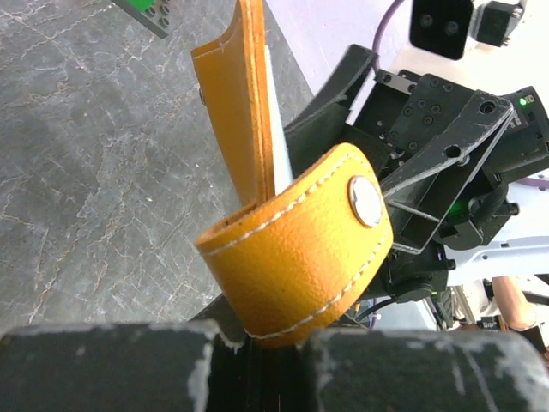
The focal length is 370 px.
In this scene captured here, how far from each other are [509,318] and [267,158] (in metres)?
1.49

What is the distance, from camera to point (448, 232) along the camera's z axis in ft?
1.12

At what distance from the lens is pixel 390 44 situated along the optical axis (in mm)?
624

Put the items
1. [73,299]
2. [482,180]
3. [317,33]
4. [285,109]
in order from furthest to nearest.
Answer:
1. [317,33]
2. [285,109]
3. [482,180]
4. [73,299]

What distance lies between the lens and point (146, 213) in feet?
0.93

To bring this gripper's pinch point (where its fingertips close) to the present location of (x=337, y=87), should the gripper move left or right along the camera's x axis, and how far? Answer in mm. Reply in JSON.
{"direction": "right", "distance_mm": 43}

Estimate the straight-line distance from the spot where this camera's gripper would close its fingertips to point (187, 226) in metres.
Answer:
0.18

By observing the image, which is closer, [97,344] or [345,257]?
[97,344]

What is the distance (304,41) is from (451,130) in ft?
1.73

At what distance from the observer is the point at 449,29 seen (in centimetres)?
23.7

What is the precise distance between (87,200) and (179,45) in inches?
8.29

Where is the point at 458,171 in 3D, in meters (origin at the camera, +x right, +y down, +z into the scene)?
(0.109, -0.021, 0.218)

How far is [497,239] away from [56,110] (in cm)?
42.8

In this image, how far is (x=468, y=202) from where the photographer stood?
32.6 cm

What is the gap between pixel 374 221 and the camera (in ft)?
0.22

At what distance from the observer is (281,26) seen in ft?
2.16

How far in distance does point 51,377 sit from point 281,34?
2.228ft

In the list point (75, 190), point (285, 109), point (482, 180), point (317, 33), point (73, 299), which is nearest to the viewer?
point (73, 299)

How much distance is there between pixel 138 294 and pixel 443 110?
237 mm

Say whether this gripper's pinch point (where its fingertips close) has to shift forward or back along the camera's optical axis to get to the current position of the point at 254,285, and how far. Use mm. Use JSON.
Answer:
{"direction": "back", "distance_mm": 91}

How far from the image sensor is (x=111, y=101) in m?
0.28

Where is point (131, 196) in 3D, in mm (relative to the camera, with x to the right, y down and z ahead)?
(-106, -7, 276)

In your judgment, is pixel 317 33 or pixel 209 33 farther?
pixel 317 33

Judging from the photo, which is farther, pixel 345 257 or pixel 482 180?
pixel 482 180

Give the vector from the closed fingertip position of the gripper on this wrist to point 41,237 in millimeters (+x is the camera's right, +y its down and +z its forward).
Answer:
(-135, -1, 66)

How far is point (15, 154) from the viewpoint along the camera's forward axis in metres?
0.22

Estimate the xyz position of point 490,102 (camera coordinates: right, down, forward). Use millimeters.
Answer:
(124, -59, 210)
